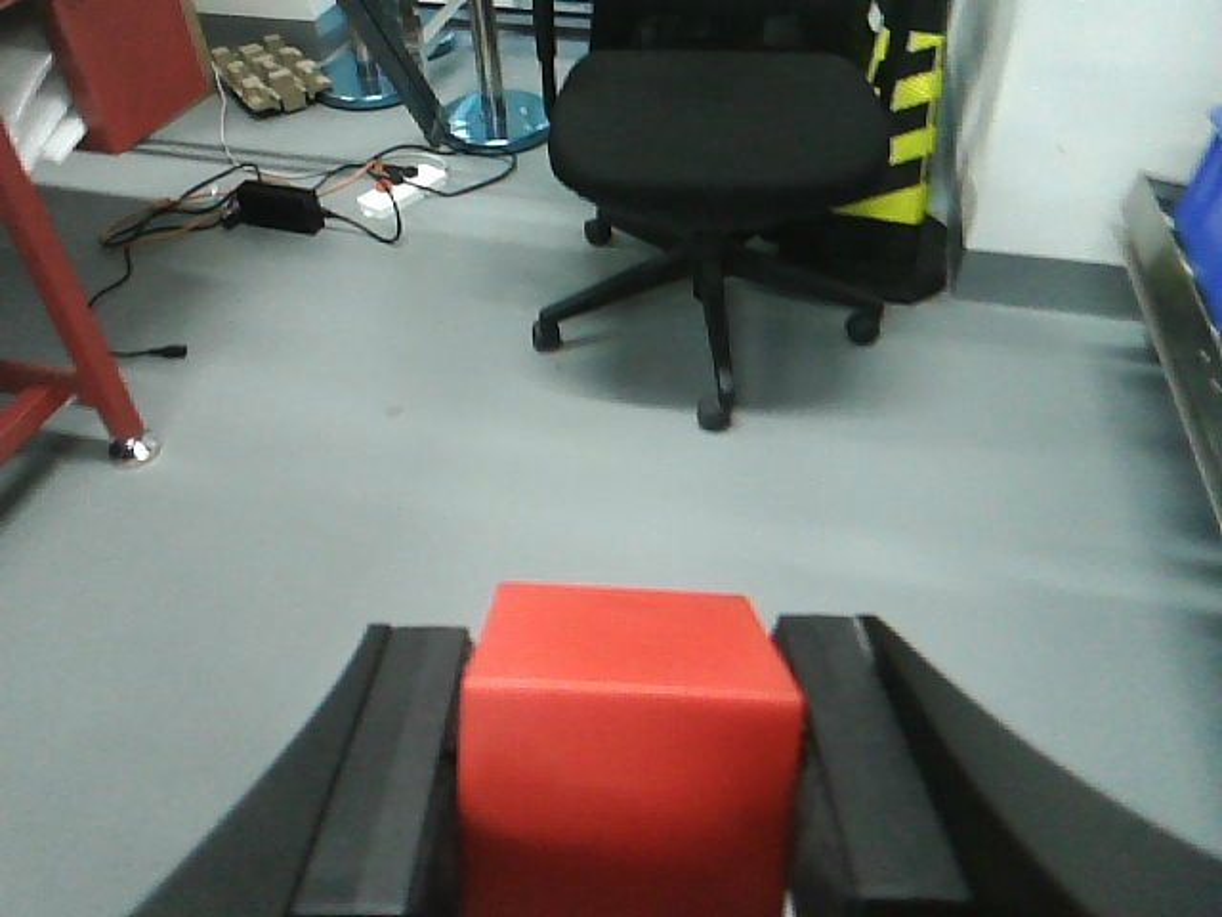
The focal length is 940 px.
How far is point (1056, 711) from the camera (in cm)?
112.5
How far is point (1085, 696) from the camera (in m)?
1.141
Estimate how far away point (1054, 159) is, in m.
1.551
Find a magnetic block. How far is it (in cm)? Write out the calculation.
Pixel: (631, 721)
Edges: (461, 750), (799, 750)
Size in the image = 799 - 461 = 338 px
Physical size: about 3.3 cm
Distance = focal length * physical size / size in the image = 940 * 3.3 / 338 = 9.2 cm
